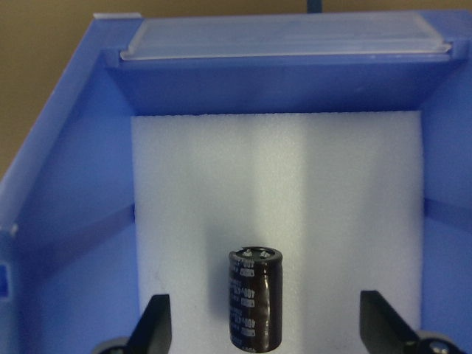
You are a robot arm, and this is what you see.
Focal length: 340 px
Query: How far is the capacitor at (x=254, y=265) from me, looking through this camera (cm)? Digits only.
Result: 19.6
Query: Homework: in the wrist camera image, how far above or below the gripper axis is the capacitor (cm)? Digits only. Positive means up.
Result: 0.4
